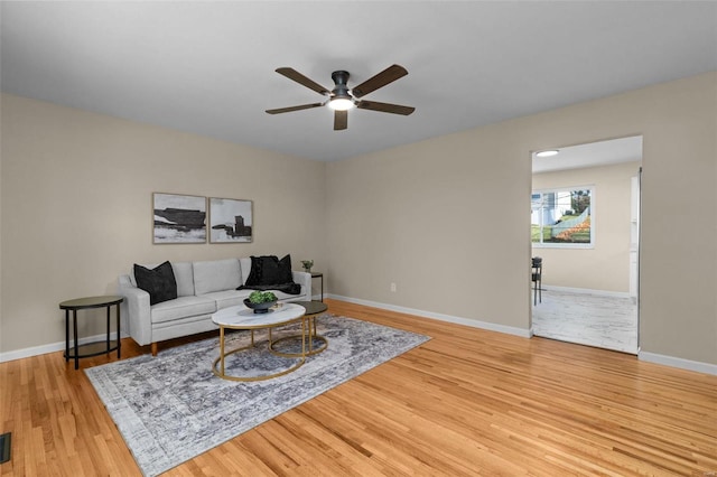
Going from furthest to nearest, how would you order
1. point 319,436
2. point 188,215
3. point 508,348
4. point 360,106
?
point 188,215 > point 508,348 > point 360,106 > point 319,436

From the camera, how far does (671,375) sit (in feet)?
9.46

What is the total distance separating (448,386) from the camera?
8.81 feet

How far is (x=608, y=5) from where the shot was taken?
2.01 m

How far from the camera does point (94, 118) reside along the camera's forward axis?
12.4 feet

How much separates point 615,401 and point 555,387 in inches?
15.6

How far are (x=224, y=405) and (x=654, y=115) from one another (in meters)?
4.72

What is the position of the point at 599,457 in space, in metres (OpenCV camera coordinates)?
(1.39, 1.26, 1.83)

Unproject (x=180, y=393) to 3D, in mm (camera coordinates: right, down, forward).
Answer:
(-1438, 1257, 2572)

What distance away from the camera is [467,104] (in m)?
3.58

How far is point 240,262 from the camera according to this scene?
16.0 feet

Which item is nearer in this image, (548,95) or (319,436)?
(319,436)

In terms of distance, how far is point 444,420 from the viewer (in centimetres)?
220

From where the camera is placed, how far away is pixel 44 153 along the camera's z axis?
3.46 meters

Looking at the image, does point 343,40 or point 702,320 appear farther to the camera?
point 702,320

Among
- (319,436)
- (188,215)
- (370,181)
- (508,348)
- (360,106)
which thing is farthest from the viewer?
(370,181)

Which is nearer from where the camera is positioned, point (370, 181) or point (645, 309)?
point (645, 309)

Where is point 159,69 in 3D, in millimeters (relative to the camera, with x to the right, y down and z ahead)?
(-1726, -1463, 2756)

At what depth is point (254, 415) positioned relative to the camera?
225 cm

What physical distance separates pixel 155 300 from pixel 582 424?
4.13m

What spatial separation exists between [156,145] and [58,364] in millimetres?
2736

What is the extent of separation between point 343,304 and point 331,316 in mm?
957

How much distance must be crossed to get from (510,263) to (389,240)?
78.8 inches
